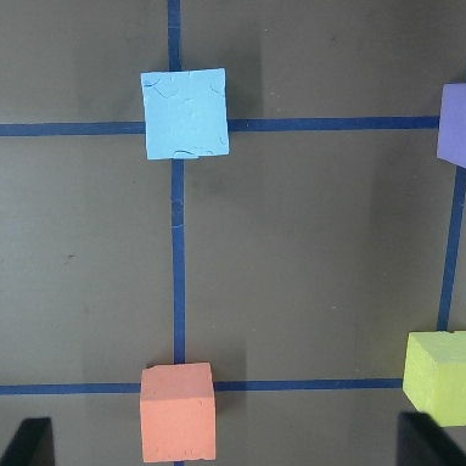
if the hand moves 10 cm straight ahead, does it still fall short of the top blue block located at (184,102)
Yes
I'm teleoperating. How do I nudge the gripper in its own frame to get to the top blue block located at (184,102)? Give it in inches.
It's 0.4 in to the left, 4.5 in up and 9.8 in forward in the gripper's frame.
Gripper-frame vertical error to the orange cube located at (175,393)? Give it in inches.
The up/down move of the end effector in its own frame that lines it up with the orange cube located at (175,393) is 4.6 in down.
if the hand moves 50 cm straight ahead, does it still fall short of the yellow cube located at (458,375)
No
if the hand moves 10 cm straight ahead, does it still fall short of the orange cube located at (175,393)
Yes
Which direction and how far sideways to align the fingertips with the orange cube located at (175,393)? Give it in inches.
Maybe 0.6 in to the left.
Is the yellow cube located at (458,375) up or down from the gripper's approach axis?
In the gripper's frame, the vertical direction toward the yellow cube located at (458,375) is down.
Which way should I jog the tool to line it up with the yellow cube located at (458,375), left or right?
Pretty sure it's right.
